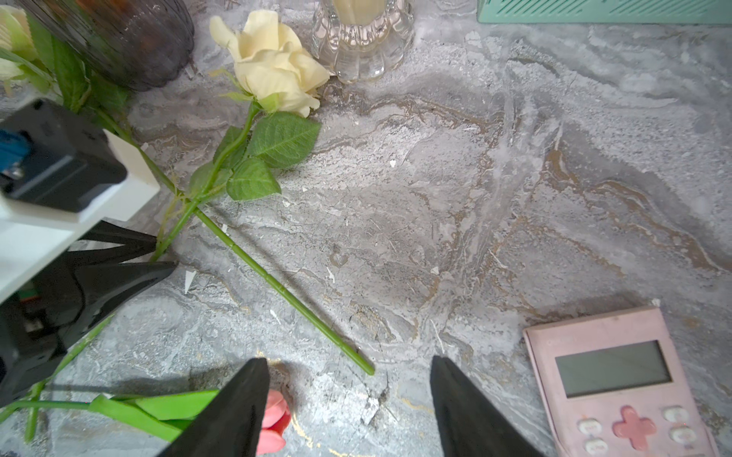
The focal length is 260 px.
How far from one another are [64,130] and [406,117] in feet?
0.68

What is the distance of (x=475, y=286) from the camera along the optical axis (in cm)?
18.9

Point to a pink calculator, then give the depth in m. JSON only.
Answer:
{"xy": [618, 380], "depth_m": 0.156}

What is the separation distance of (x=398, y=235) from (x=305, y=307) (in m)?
0.09

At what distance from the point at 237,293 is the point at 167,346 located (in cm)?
7.3

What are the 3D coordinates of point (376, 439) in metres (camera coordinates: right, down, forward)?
(0.018, 0.144, 0.183)

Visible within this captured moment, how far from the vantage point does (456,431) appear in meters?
0.08

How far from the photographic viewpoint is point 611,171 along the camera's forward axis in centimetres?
18.9

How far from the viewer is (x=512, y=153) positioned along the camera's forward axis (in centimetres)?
20.0

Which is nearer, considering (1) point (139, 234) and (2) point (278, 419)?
(2) point (278, 419)

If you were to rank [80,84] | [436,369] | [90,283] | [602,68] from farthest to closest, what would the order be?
[80,84], [602,68], [90,283], [436,369]

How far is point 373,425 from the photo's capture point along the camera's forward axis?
18.5 centimetres

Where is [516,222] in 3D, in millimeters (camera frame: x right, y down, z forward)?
(125, -2, 192)

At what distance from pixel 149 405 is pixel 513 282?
282mm

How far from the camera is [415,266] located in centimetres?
19.8

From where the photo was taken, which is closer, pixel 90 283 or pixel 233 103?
pixel 90 283

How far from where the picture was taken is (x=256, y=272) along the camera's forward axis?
201mm

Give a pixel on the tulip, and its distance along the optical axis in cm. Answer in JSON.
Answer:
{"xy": [273, 419], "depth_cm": 16.7}

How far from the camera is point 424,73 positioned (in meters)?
0.22
